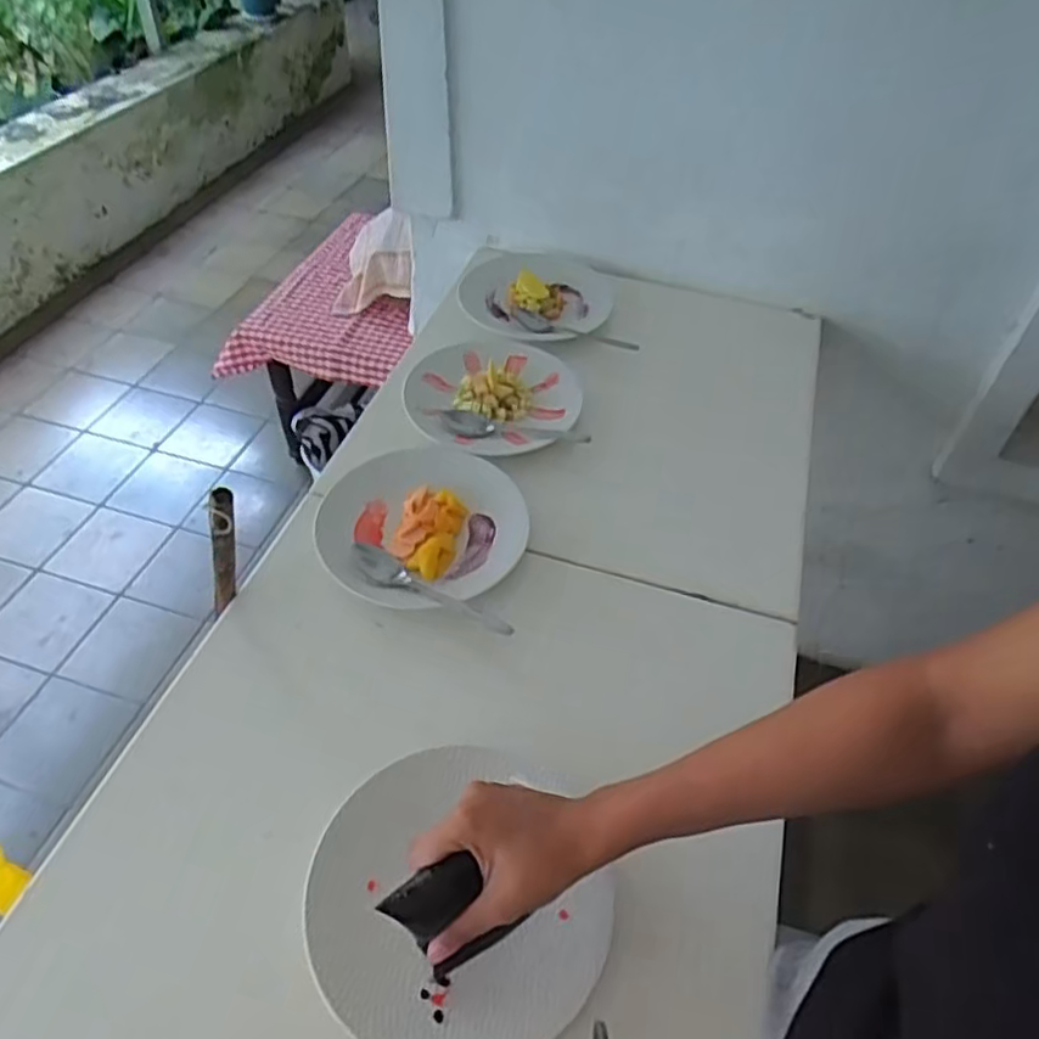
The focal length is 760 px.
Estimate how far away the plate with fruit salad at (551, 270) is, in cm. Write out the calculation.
Opposite edges: (457, 289), (614, 300)
Real span ~ 22.3 cm
Span in pixels = sqrt((614 - 457)**2 + (300 - 289)**2) = 157 px
Depth = focal length * real span / span in pixels = 760 * 22.3 / 157 = 107.9 cm
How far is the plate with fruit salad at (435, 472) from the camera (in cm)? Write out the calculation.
Opposite edges: (314, 528), (530, 528)
Real span ~ 21.5 cm
Span in pixels = 530 - 314 = 216 px
Depth = focal length * real span / span in pixels = 760 * 21.5 / 216 = 75.6 cm
